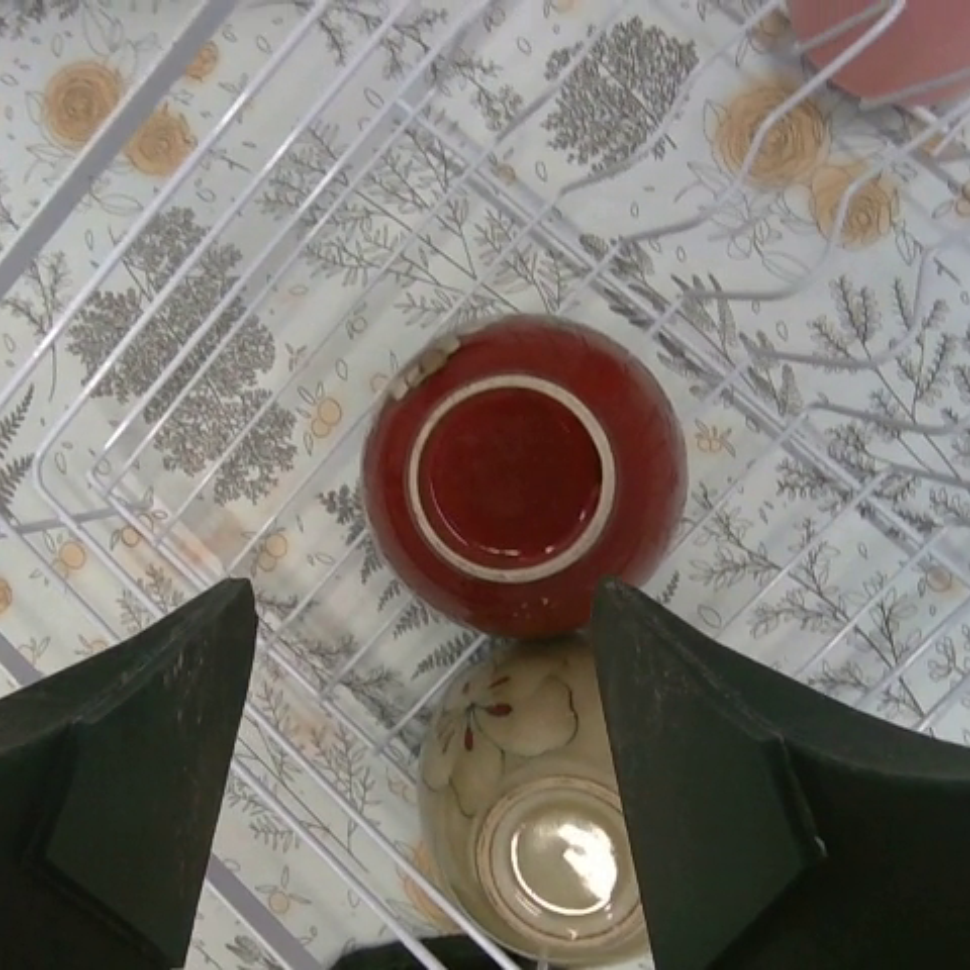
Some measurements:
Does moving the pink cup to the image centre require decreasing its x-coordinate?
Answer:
Yes.
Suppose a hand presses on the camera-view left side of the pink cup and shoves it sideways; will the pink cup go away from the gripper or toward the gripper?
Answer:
Away from the gripper.
